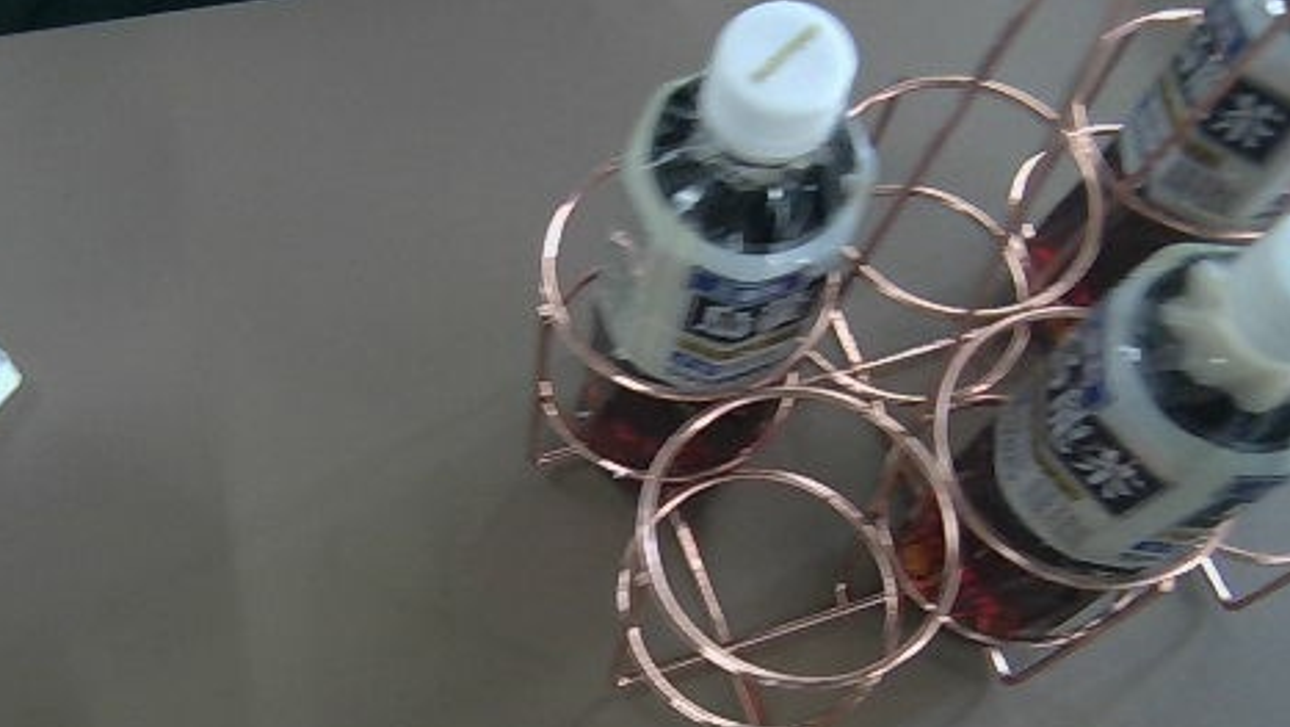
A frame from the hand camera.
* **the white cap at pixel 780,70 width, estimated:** 1.4 in
